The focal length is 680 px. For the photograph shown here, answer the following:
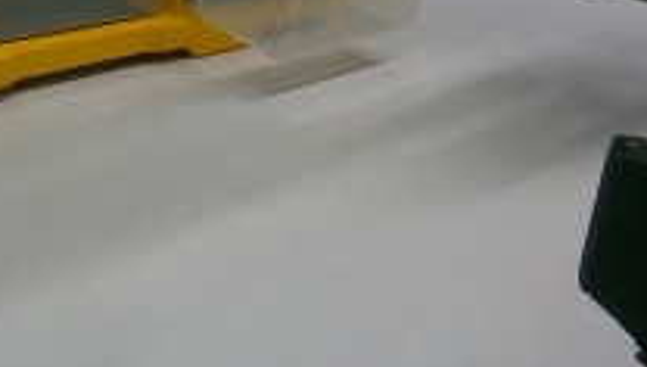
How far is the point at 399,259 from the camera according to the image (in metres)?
0.255

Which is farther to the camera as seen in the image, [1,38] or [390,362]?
[1,38]

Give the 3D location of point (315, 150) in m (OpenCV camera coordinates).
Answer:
(-0.005, -0.015, 0.311)

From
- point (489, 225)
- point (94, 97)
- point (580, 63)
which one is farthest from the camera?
point (580, 63)

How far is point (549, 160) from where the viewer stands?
34.2cm

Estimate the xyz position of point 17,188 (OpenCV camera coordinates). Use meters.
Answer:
(-0.118, 0.003, 0.245)

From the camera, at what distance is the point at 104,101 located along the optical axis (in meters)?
0.316

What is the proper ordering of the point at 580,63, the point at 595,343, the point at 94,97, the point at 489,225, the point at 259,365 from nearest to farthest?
1. the point at 259,365
2. the point at 595,343
3. the point at 489,225
4. the point at 94,97
5. the point at 580,63

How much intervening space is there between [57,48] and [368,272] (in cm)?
18.4

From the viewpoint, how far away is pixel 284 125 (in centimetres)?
32.7

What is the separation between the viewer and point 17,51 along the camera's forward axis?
0.294 m

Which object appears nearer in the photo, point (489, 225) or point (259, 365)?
point (259, 365)

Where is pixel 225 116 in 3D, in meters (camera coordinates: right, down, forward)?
(-0.048, -0.032, 0.325)

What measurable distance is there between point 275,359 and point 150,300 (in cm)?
4.3

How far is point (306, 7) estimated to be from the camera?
12.80 inches

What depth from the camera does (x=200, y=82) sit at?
1.156ft

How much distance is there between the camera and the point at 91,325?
0.198m

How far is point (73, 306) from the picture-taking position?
202 millimetres

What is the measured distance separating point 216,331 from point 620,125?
273mm

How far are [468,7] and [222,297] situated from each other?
38.6 cm

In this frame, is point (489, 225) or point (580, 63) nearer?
point (489, 225)

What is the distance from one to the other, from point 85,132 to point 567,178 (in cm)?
21.7

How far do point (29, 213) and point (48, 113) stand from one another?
0.079 metres
